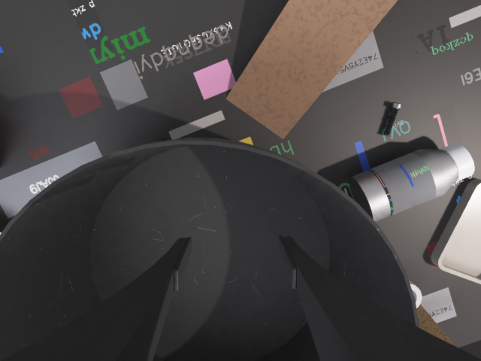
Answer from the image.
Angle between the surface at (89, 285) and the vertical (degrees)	9 deg
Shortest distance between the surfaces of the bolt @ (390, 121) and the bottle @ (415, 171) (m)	0.020 m
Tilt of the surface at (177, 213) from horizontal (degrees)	0 deg
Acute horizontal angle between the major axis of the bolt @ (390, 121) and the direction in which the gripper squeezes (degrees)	75 deg
